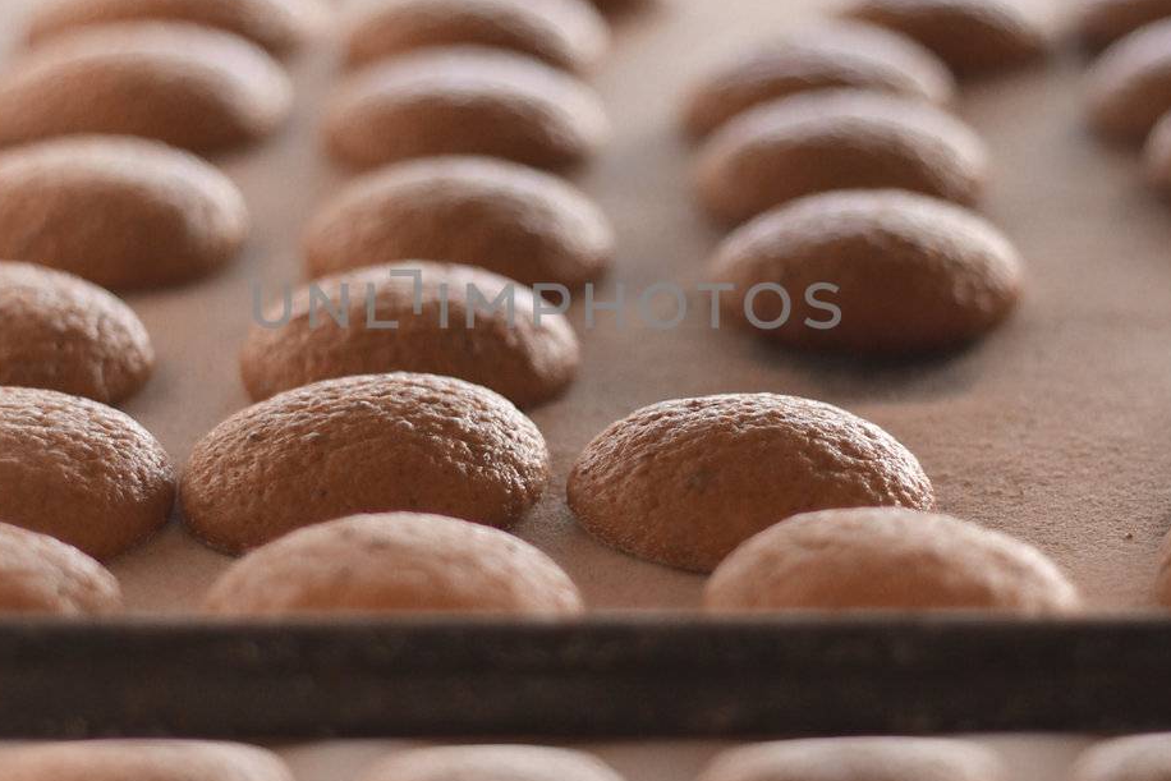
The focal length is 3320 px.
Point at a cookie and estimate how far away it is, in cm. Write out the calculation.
Pixel: (394, 570)
Edge pixels: (210, 591), (561, 570)
Size in pixels = √((561 − 210)² + (591 − 570)²) = 352 px
True size ≈ 7.5 cm
Distance = focal length × true size / size in pixels = 3320 × 7.5 / 352 = 70.7 cm
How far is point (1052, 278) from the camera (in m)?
0.93
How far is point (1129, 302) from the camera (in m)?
0.91
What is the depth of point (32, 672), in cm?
61.3
